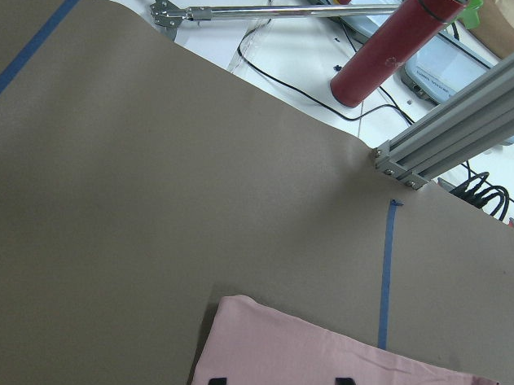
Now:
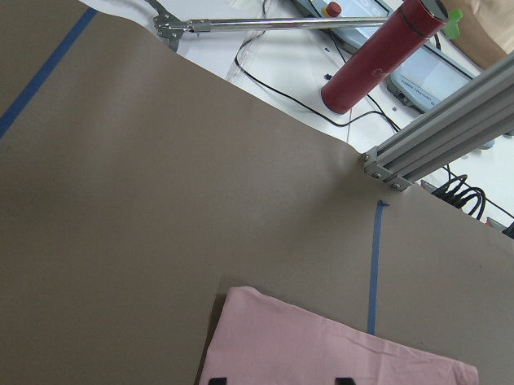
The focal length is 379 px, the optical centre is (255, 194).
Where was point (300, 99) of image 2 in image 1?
[308, 92]
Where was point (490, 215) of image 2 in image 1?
[513, 215]
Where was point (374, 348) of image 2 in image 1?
[385, 365]
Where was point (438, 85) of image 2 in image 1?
[457, 78]
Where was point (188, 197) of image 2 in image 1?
[178, 196]
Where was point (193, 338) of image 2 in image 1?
[179, 354]
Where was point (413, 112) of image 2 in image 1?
[429, 106]
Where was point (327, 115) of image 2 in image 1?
[337, 109]
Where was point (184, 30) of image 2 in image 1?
[183, 18]
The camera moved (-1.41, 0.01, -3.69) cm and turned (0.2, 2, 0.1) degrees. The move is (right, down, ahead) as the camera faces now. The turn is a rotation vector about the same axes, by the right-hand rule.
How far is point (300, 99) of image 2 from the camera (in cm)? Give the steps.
In image 1: (308, 92)
Lens distortion: small
Corrected for the turn = (308, 92) rotated by (-0.2, -2, -0.1) degrees = (294, 94)
Shift in x = 294 - 300 = -6 px, too small to triangulate
Estimated depth ≈ 66.1 cm
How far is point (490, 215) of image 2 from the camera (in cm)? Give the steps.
In image 1: (513, 215)
Lens distortion: small
Corrected for the turn = (513, 215) rotated by (-0.2, -2, -0.1) degrees = (494, 215)
Shift in x = 494 - 490 = 4 px, too small to triangulate
Estimated depth ≈ 77.6 cm
